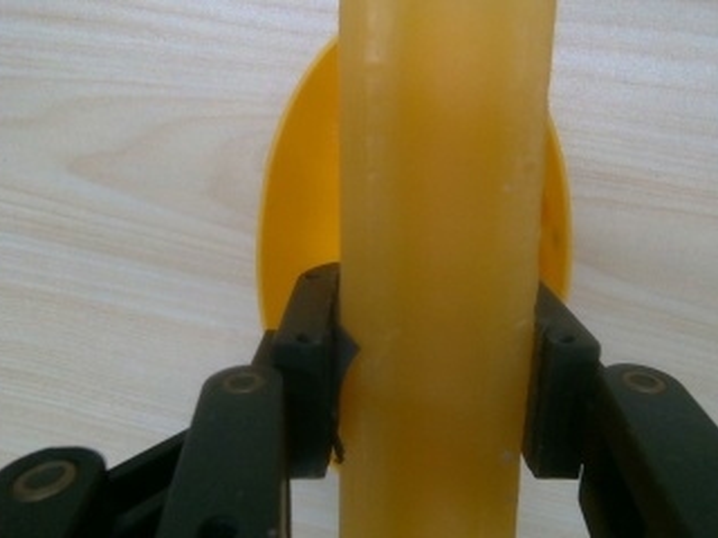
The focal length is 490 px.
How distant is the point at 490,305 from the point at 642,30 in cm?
12.9

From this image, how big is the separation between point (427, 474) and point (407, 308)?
0.028 meters

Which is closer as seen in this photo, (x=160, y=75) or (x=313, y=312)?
(x=313, y=312)

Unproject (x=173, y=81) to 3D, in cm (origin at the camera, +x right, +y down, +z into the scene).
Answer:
(-6.6, -6.7, 17.4)

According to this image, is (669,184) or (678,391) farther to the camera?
(669,184)

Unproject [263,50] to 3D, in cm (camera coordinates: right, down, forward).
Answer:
(-3.2, -7.5, 16.7)

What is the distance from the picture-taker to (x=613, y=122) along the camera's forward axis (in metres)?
0.156

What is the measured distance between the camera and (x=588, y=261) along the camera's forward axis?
167 mm

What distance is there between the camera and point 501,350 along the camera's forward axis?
0.247ft

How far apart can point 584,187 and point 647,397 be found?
4.43 inches

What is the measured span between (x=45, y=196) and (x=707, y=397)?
25.9 centimetres

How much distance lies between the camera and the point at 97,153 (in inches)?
7.27

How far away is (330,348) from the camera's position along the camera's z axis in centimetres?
8.0

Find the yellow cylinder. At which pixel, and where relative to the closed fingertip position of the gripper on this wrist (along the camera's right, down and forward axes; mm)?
(443,225), offset (1, -13, -42)

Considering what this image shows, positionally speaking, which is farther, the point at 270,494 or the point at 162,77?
the point at 162,77

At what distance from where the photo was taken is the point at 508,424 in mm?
79

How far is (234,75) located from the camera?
0.558 feet

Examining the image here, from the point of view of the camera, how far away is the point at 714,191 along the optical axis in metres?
0.156
